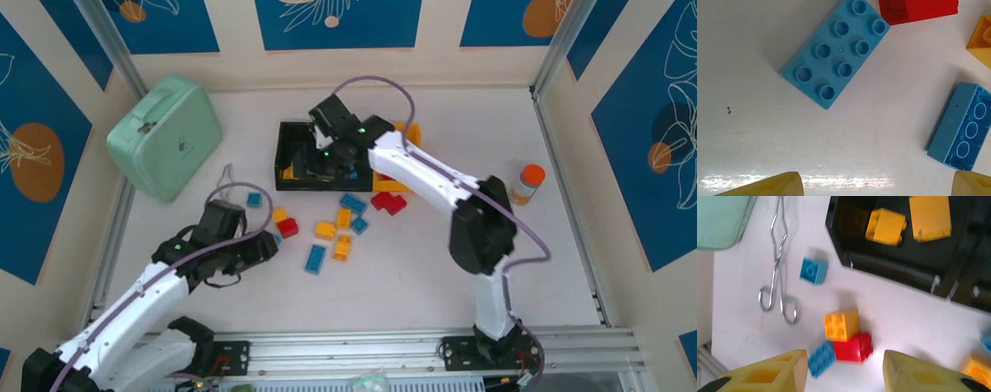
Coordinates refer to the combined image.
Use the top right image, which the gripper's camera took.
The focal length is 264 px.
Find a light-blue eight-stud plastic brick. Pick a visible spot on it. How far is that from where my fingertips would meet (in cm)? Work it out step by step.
Where the fingertips would meet: pixel (877, 184), depth ≈ 9.4 cm
Light-blue eight-stud plastic brick: pixel (835, 48), depth ≈ 14.6 cm
Ahead = object depth − fingertip depth = 14.6 − 9.4 = 5.2 cm
Right of the fingertips ≈ -2.2 cm
Down from the fingertips ≈ -5.6 cm
Straight-line distance = √(ahead² + right² + down²) = √(5.2² + (-2.2)² + (-5.6)²) = 8.0 cm
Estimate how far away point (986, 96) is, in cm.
20.4
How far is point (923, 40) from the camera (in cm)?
19.5
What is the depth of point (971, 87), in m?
0.196
